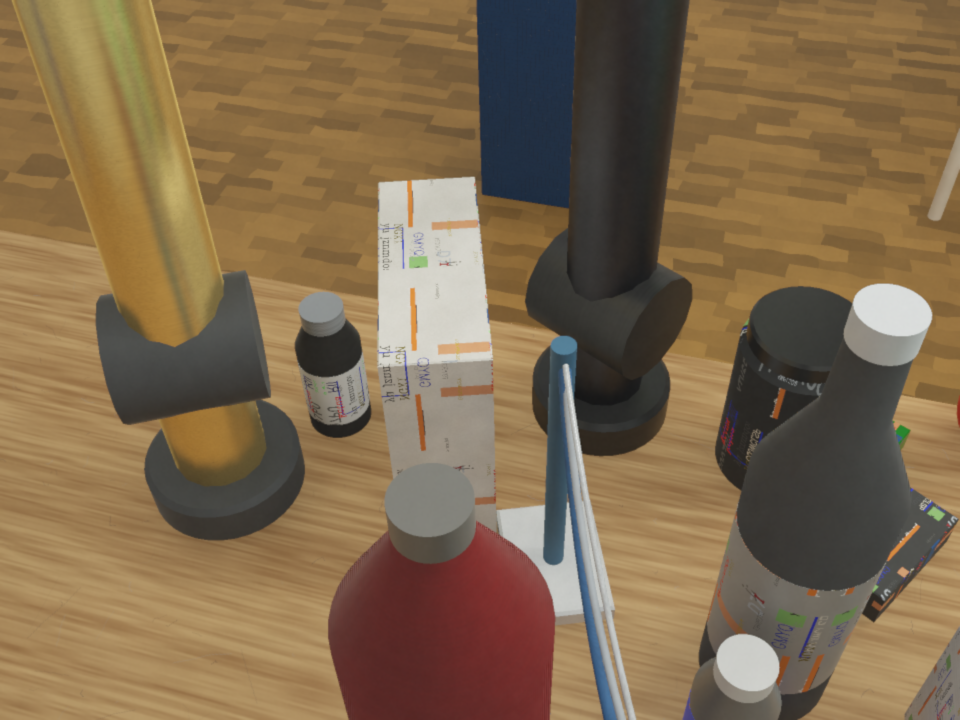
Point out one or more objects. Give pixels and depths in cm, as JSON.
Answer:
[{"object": "box", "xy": [436, 333], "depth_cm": 55.9}]

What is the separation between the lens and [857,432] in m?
0.447

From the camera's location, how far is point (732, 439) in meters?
0.696

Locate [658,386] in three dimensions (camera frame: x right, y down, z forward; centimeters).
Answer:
(12.8, 1.9, 74.4)

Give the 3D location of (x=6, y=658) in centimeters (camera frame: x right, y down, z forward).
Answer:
(-29.6, 18.6, 64.9)

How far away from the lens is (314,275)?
7.173 feet

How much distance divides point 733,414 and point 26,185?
2.173 meters

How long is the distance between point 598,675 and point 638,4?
0.330 meters

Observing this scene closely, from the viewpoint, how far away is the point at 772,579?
1.670 feet

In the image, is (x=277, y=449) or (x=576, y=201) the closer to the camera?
(x=576, y=201)

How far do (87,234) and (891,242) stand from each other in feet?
5.727

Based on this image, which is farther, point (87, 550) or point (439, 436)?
point (87, 550)

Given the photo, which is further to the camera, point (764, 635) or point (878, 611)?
point (878, 611)

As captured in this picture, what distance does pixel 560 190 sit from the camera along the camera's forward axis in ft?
7.493

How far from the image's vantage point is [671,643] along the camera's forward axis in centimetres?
64.5

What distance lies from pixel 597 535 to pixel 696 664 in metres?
0.102

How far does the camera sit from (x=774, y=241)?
7.301ft

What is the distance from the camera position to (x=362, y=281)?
2.170m
